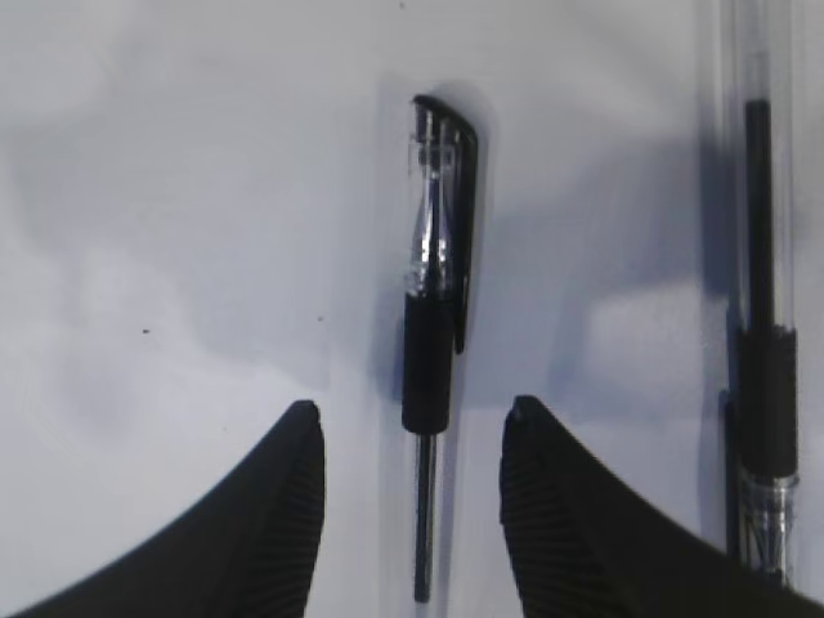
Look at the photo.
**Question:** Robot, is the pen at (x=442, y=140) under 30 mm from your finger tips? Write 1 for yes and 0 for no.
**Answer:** 0

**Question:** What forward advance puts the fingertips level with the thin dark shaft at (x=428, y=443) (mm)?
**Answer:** 12 mm

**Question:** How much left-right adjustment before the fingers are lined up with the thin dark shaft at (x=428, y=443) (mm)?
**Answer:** Right: 4 mm

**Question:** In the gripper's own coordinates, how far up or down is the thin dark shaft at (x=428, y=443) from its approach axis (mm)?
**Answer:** Down: 16 mm

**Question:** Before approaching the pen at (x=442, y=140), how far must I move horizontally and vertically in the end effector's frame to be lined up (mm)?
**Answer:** Right: 7 mm, up: 49 mm

